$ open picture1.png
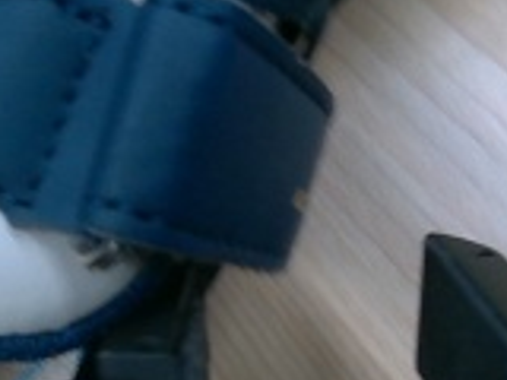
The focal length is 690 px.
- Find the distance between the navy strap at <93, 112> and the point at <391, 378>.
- Straight-line distance, the navy strap at <93, 112> to the point at <391, 378>: 7.9 cm.
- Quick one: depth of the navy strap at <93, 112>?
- In this image, the depth of the navy strap at <93, 112> is roughly 8.0 cm.
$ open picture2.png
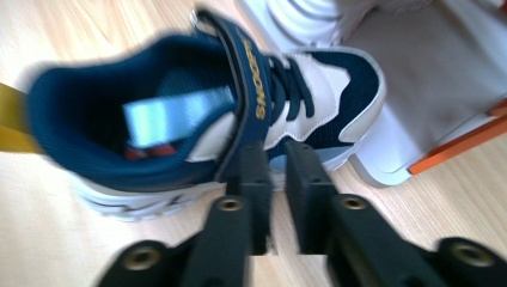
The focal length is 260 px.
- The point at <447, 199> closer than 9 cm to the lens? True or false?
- false
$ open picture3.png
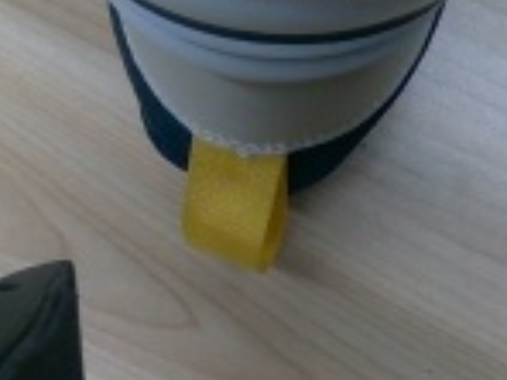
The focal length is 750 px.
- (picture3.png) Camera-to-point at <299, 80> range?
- The point at <299, 80> sits 12.0 cm from the camera.
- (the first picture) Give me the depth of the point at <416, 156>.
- The range from the camera to the point at <416, 156> is 13.8 cm.
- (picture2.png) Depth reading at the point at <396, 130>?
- The camera's distance to the point at <396, 130> comes out to 22.3 cm.
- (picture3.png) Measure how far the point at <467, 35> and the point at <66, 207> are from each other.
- Between the point at <467, 35> and the point at <66, 207>, the distance is 12.2 cm.
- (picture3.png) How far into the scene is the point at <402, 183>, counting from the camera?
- Seen from the camera, the point at <402, 183> lies at a depth of 20.4 cm.
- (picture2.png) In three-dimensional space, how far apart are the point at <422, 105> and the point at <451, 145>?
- The segment joining the point at <422, 105> and the point at <451, 145> has a length of 5.8 cm.
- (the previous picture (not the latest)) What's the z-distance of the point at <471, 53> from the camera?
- In camera coordinates, the point at <471, 53> has a depth of 26.5 cm.
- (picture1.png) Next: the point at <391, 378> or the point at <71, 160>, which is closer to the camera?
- Comparing the point at <391, 378> with the point at <71, 160>, the nearer to the camera is the point at <71, 160>.
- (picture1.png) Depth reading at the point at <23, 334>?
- From where the picture was taken, the point at <23, 334> is about 7.9 cm away.
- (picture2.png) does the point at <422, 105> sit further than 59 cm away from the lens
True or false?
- false
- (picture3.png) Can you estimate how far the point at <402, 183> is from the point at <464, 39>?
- The vector from the point at <464, 39> to the point at <402, 183> has a length of 4.5 cm.
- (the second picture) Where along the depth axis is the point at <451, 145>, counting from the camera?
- The z-distance from the camera to the point at <451, 145> is 19.2 cm.
